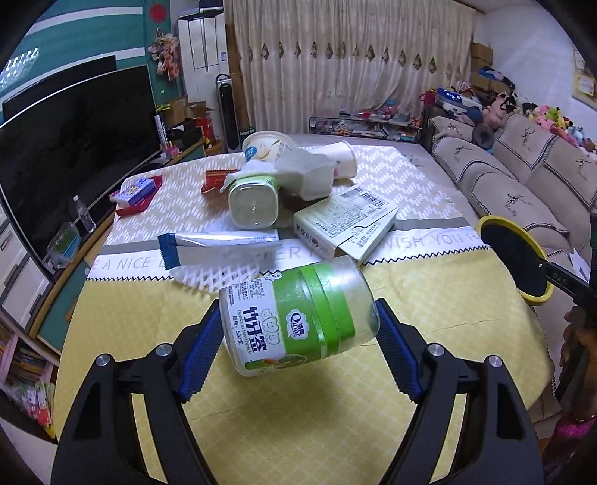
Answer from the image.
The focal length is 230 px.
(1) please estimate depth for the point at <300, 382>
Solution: 15.7 cm
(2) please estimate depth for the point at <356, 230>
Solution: 23.9 cm
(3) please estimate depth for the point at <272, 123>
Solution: 257.7 cm
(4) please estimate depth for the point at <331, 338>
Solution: 9.6 cm
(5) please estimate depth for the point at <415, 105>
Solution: 214.3 cm
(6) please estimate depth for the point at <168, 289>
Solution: 22.5 cm
